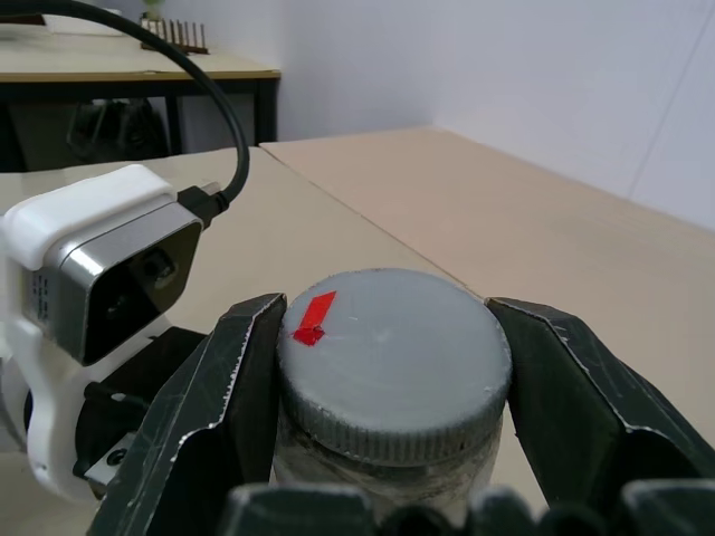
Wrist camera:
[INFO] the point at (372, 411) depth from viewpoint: 0.073 m.
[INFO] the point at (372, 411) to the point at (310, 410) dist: 0.011 m.
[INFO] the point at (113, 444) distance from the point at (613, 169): 0.707 m.
